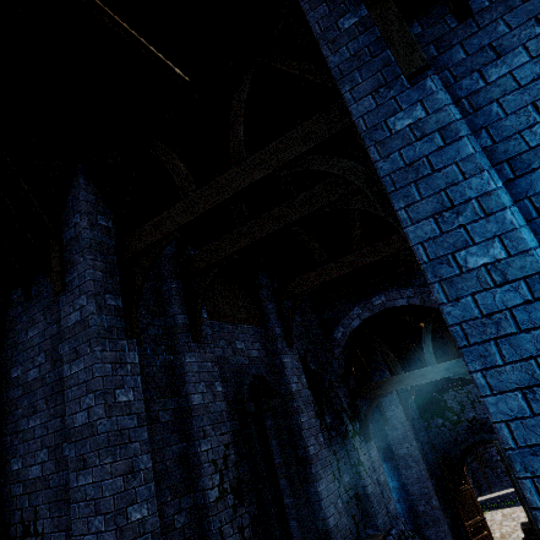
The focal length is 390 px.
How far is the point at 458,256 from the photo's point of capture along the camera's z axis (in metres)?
3.43

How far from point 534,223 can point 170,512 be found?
6.02 m

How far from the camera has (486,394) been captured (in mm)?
3168

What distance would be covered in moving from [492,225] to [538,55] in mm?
1701

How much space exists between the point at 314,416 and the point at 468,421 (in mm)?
12055

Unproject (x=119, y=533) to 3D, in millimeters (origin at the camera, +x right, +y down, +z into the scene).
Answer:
(-1892, 3258, 4828)

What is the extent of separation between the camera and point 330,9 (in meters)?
4.54

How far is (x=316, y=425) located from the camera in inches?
412

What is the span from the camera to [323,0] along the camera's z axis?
4.61m

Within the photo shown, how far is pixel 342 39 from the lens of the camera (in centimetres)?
438

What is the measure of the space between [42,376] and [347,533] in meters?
7.81

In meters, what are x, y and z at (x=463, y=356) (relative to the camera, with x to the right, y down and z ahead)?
(1.51, 0.68, 3.29)

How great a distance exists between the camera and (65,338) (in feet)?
19.4

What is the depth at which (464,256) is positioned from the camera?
3404 millimetres

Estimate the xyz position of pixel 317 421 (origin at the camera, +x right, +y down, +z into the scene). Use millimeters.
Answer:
(1186, 3969, 10611)

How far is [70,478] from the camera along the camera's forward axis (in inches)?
207

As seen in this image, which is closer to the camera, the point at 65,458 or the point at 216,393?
the point at 65,458

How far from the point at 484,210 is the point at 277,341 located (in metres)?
7.69

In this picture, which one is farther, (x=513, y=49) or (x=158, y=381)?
(x=158, y=381)

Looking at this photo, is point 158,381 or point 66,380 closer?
point 66,380

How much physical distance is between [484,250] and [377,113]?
1700 mm

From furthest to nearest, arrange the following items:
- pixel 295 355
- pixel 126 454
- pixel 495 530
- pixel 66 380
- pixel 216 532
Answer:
pixel 495 530, pixel 295 355, pixel 216 532, pixel 66 380, pixel 126 454

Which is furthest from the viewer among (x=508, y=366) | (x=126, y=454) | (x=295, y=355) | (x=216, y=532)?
(x=295, y=355)
